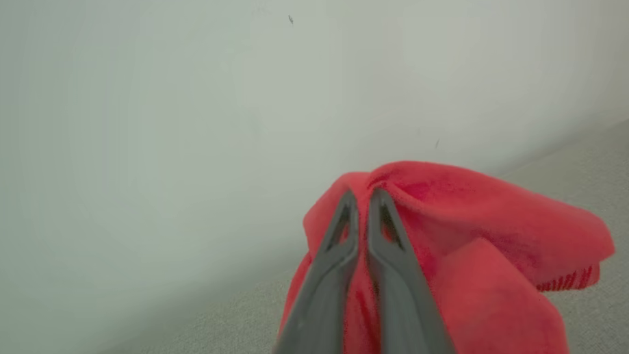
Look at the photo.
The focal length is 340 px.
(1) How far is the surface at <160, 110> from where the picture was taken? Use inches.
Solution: Maybe 15 inches.
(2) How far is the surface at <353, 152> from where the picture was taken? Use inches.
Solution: Maybe 19 inches.
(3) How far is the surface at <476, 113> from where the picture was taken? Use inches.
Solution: Maybe 20 inches.
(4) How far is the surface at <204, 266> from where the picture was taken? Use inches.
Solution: Maybe 19 inches.
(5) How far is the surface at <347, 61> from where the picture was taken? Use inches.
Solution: Maybe 16 inches.
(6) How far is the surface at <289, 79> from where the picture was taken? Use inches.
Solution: Maybe 16 inches.
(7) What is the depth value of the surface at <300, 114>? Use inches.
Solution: Roughly 17 inches from the viewpoint.
